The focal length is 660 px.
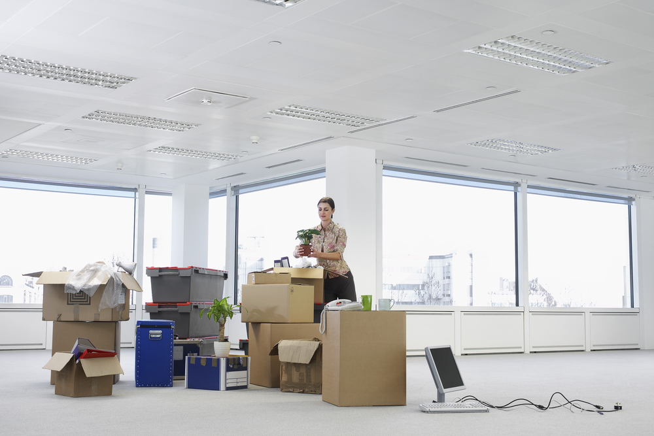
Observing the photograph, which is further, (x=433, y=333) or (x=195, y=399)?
(x=433, y=333)

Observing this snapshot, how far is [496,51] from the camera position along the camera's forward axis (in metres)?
4.97

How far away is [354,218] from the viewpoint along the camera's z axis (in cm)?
798

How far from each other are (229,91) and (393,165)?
356 cm

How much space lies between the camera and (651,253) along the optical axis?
11266 millimetres

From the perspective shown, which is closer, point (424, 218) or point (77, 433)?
point (77, 433)

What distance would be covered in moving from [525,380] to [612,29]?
315 cm

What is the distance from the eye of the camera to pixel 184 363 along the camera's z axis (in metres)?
5.70

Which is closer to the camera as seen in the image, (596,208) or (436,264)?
(436,264)

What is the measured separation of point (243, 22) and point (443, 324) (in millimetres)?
5851

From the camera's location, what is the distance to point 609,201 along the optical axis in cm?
1124

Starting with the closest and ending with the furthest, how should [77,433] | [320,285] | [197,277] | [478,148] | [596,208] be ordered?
1. [77,433]
2. [320,285]
3. [197,277]
4. [478,148]
5. [596,208]

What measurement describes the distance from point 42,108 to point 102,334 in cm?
245

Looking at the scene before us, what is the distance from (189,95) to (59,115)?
161 cm

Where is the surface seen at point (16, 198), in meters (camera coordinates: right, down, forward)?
(-4.73, -0.30, 10.02)

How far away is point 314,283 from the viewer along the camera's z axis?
5.54 metres

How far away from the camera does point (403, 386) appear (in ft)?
14.2

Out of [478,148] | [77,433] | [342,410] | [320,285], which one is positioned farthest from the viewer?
[478,148]

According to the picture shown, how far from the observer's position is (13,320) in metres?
9.62

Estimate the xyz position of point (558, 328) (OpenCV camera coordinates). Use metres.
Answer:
(3.60, 1.72, 10.20)

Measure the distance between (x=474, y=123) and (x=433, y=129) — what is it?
472 mm

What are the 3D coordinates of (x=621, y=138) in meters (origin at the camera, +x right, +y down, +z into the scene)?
(3.38, -0.91, 7.55)

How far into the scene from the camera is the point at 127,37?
4.65 m
